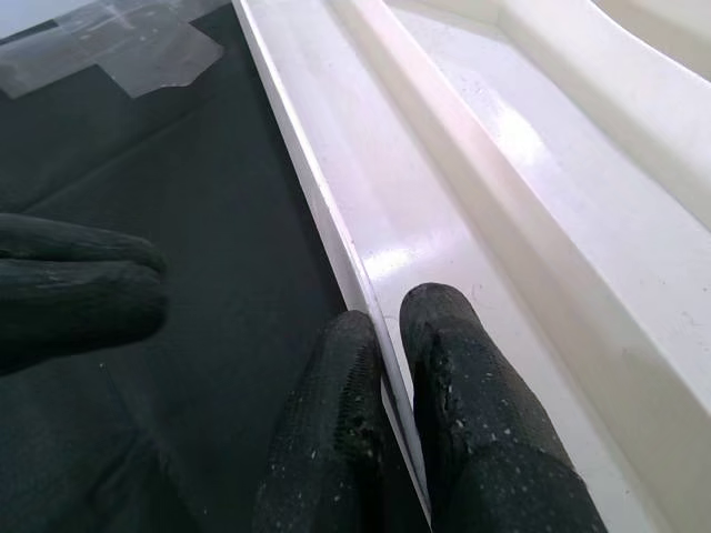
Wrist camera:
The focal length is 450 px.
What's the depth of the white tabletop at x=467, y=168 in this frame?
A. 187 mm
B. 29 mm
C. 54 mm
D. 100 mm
A.
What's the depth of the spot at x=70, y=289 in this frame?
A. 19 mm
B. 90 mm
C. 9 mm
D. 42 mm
B.
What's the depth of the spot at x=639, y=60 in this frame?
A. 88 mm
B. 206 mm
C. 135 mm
B.
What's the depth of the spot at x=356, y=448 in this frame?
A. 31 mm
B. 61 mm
B.
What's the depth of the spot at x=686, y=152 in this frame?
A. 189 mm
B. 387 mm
A.
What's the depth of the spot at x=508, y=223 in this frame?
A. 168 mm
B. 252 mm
A.
